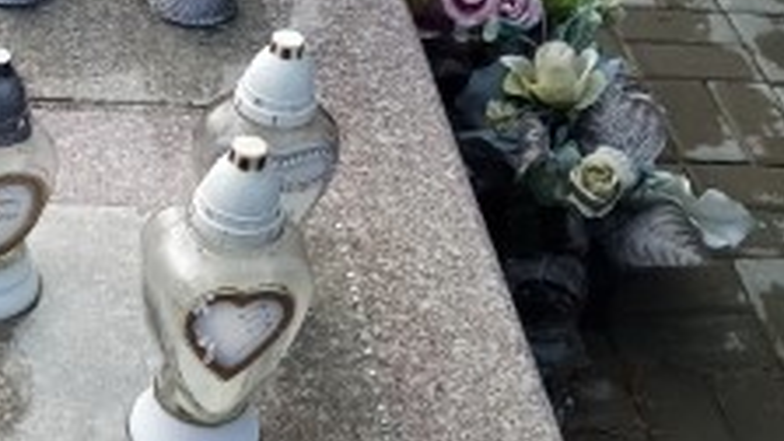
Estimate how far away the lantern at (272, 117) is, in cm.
158.9
